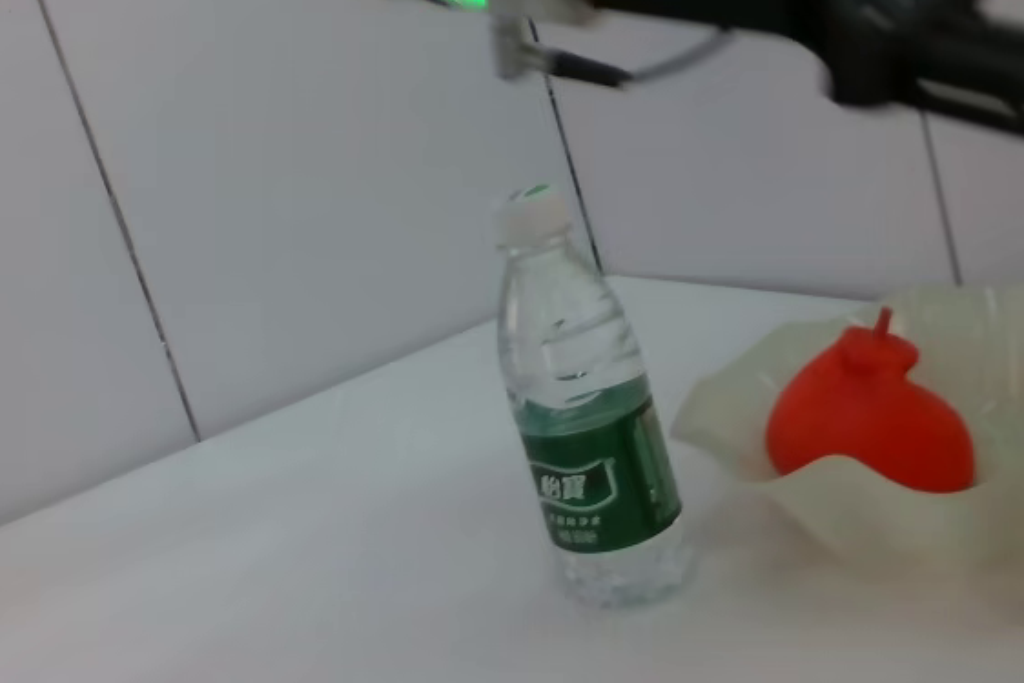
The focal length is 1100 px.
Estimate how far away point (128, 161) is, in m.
0.883
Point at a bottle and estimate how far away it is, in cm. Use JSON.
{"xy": [589, 430], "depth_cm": 44.9}
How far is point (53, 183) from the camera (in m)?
0.862
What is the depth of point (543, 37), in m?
0.994
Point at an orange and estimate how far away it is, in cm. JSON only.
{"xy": [868, 419], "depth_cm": 46.9}
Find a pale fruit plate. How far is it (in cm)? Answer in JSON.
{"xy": [831, 521], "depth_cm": 42.9}
